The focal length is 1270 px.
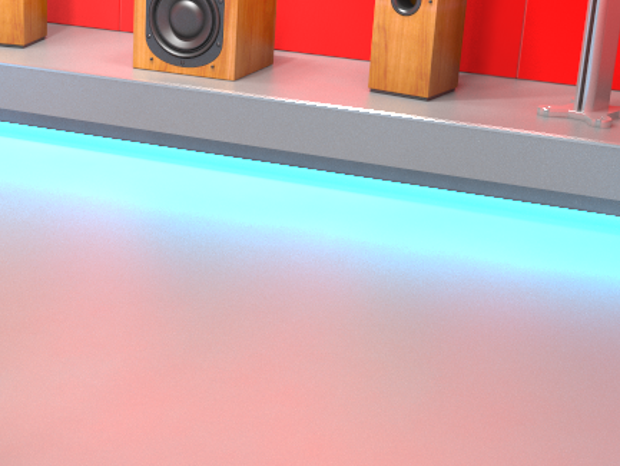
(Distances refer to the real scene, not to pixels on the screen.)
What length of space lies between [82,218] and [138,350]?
2.93 ft

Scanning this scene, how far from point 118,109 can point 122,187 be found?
1.24 feet

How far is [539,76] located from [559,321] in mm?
1589

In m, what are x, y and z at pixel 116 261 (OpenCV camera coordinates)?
(-0.47, 0.07, 3.08)

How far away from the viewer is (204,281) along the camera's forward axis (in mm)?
2995

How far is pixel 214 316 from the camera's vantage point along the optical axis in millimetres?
2793

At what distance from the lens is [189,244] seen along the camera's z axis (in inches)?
128

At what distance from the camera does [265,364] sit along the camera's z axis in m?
2.56

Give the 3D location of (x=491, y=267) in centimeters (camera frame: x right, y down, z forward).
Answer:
(46, 9, 324)

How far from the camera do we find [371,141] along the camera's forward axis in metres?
3.73

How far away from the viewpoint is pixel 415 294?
9.89ft

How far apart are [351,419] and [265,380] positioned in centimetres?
22

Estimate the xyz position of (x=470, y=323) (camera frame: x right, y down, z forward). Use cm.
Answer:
(36, 20, 286)

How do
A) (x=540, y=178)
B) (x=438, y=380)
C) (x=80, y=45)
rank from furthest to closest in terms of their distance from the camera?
1. (x=80, y=45)
2. (x=540, y=178)
3. (x=438, y=380)

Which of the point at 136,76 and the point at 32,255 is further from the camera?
the point at 136,76

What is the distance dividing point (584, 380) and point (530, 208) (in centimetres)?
122

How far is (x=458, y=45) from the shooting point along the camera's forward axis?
4.02 metres

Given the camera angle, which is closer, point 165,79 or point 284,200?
point 284,200

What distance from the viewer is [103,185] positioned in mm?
3700

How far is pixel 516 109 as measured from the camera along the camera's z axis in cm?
387

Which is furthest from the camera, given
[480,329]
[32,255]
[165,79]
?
[165,79]

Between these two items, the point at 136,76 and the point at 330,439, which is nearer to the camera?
the point at 330,439

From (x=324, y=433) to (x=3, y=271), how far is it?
104cm
